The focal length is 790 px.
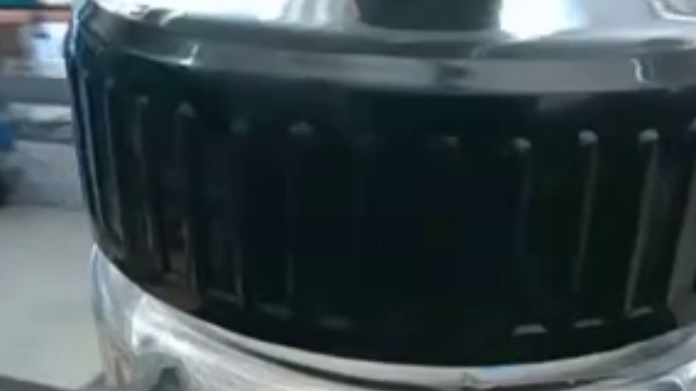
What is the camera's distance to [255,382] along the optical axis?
63mm

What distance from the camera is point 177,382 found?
0.068 meters

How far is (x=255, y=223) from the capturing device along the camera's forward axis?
0.183ft

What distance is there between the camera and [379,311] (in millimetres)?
56

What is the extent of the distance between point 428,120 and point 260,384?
0.087 feet

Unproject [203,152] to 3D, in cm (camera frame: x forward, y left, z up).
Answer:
(5.5, 1.0, 0.3)

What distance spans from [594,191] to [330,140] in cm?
1.8

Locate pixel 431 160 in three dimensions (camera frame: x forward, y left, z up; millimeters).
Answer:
(51, -5, 2)

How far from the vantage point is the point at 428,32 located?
54mm

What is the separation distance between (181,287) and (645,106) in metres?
0.036

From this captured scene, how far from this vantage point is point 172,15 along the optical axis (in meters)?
0.058

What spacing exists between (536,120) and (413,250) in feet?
0.038

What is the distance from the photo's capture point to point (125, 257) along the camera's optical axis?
0.211 ft

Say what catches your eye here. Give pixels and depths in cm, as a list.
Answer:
- black ribbed lid [438,191]: 5.2 cm

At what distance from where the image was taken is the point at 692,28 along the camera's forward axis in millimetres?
57
